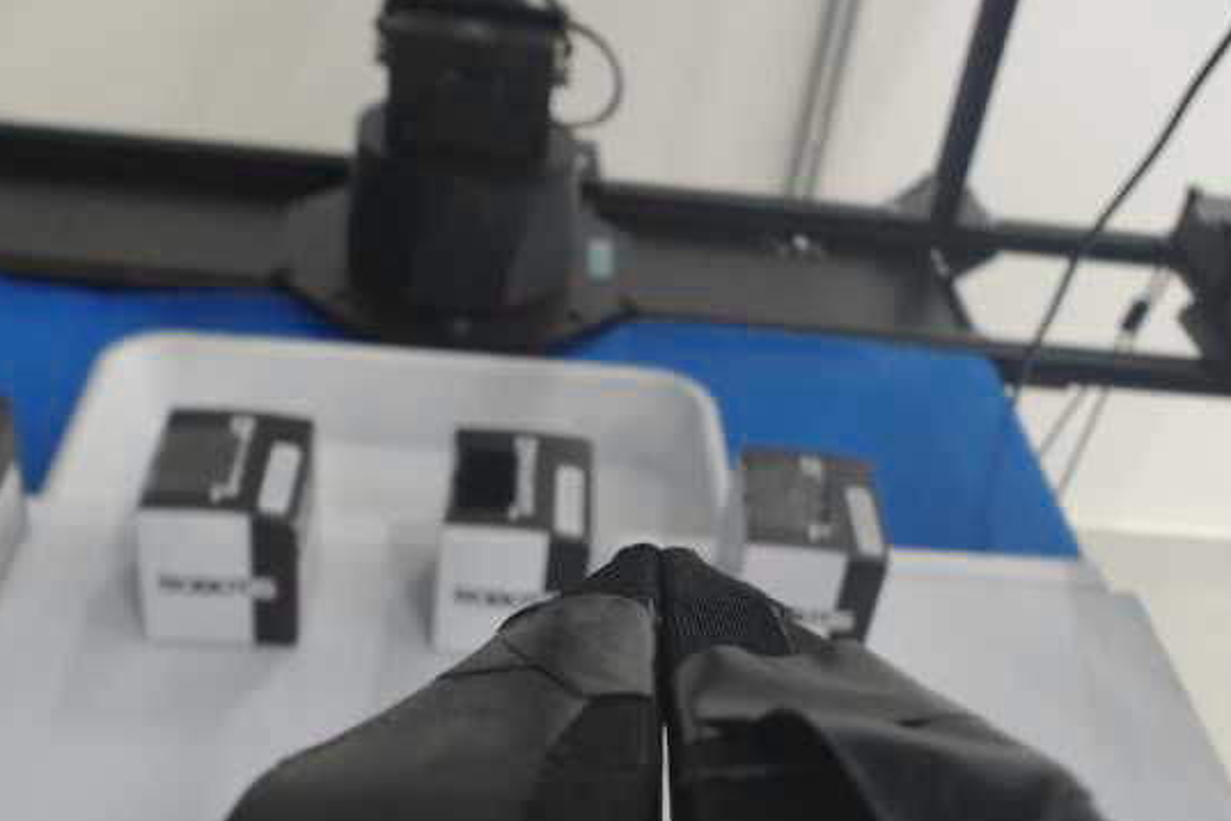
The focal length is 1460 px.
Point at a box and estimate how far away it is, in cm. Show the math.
Position in the image: (230, 480)
Edge pixels: (215, 642), (230, 413)
Apparent span = sqrt((230 - 215)**2 + (642 - 413)**2) = 229 px
Actual span ~ 7.5 cm
Depth = focal length * actual span / apparent span = 1460 * 7.5 / 229 = 47.8 cm
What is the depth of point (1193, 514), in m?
2.100
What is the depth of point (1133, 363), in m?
0.869
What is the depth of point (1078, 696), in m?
0.516
